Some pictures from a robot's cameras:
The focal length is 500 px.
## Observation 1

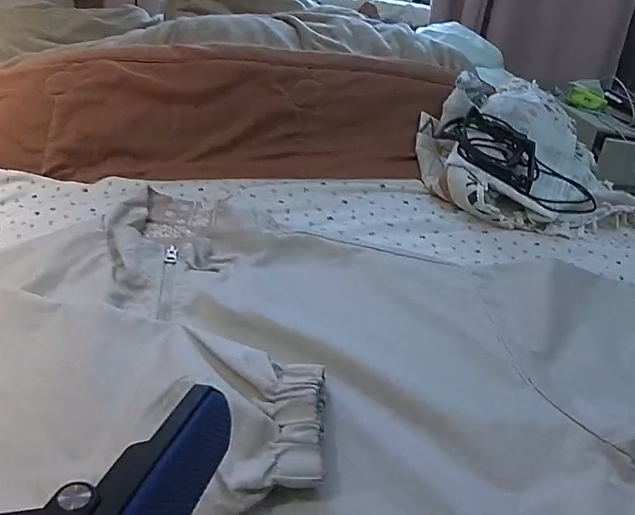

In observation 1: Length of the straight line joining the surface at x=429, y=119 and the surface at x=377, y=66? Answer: 13.1 cm
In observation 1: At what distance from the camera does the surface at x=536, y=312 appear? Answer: 46.4 cm
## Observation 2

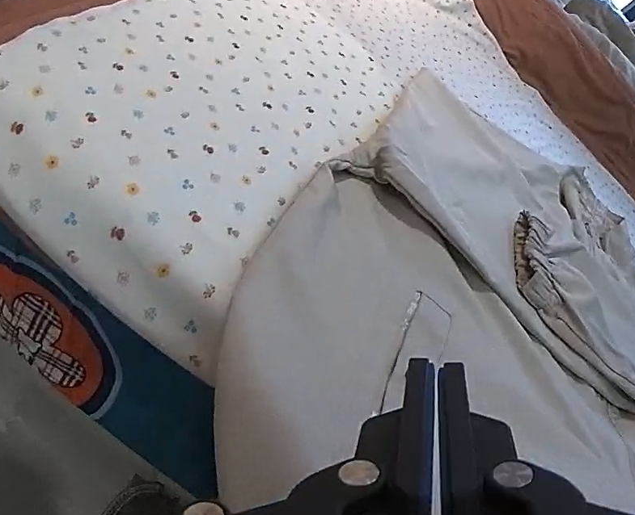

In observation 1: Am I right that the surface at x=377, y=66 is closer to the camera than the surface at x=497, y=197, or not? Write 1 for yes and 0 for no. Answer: 0
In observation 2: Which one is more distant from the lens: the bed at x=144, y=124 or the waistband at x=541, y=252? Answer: the waistband
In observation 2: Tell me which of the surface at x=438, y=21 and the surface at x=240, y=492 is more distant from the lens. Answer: the surface at x=438, y=21
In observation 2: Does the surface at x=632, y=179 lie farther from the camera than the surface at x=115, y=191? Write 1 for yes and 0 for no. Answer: 1
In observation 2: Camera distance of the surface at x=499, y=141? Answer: 58.0 cm
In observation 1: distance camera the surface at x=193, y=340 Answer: 41.4 cm
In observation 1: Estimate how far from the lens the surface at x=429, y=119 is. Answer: 82.5 cm
